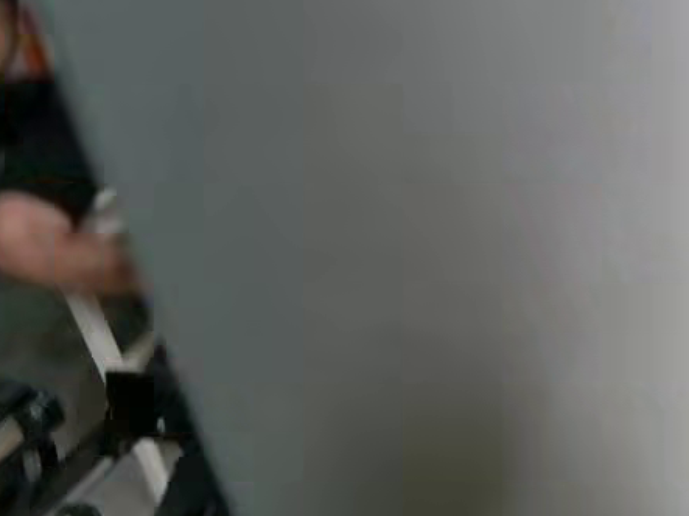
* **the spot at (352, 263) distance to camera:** 5 cm
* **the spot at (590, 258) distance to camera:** 5 cm
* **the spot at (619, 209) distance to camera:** 5 cm
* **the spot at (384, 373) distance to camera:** 5 cm
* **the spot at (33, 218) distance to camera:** 97 cm
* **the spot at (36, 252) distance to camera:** 96 cm
